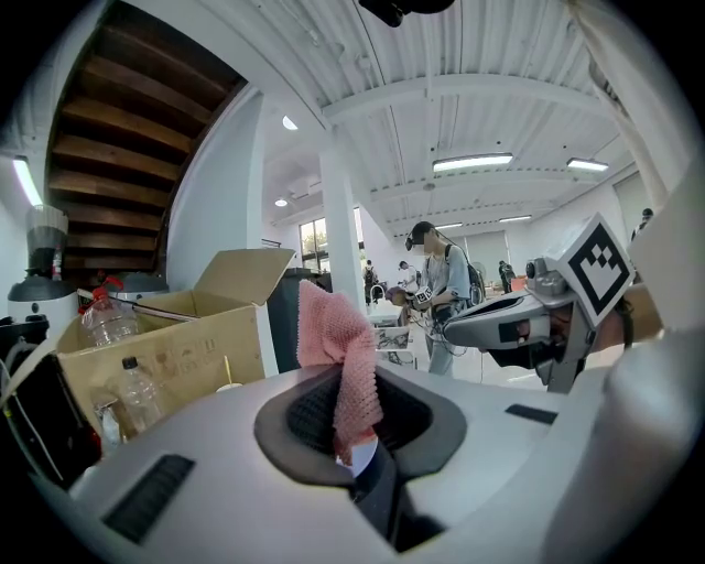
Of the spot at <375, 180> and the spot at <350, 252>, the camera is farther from the spot at <375, 180>.
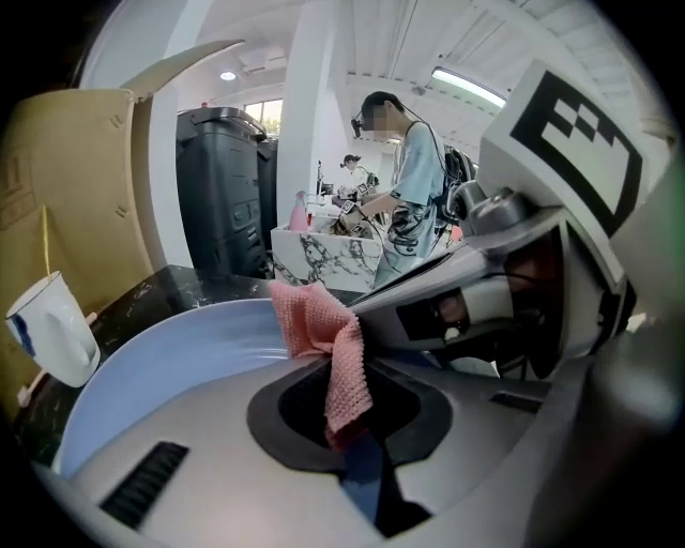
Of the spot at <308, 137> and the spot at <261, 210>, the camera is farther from the spot at <261, 210>.
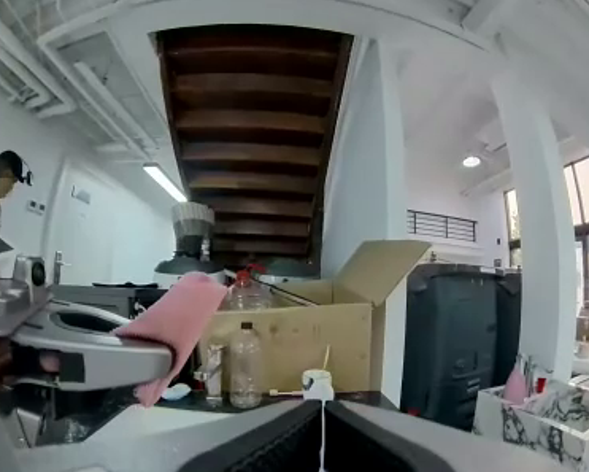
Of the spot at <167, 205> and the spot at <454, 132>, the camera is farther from the spot at <167, 205>.
